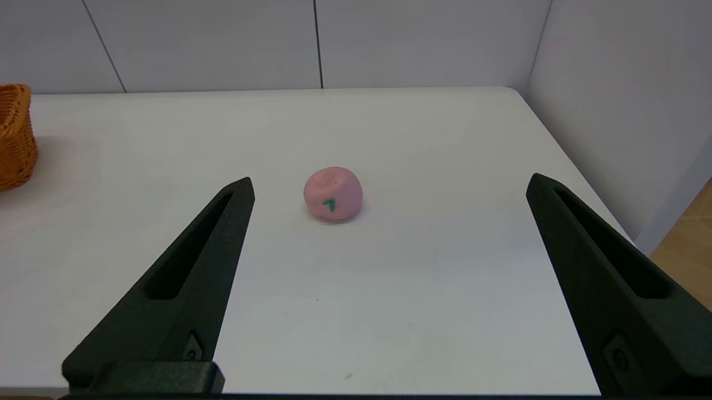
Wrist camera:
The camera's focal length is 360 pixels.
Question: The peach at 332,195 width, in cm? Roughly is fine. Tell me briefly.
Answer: The physical width of the peach at 332,195 comes out to 6 cm.

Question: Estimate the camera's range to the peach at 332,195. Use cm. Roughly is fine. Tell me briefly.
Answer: The camera sees the peach at 332,195 at a depth of 35 cm.

